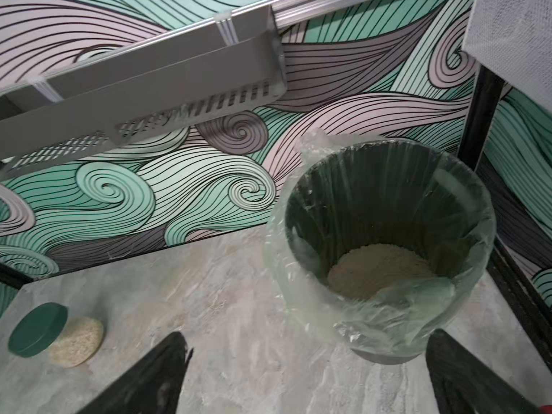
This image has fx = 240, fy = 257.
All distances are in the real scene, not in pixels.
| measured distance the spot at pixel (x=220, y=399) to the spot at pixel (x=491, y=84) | 66.3 cm |
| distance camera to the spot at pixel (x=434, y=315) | 17.5 cm |
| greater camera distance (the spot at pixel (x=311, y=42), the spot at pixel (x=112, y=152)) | the spot at pixel (x=112, y=152) |
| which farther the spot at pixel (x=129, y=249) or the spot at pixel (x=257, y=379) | the spot at pixel (x=129, y=249) |
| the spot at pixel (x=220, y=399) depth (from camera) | 40.3 cm |
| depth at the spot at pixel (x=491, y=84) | 37.8 cm |
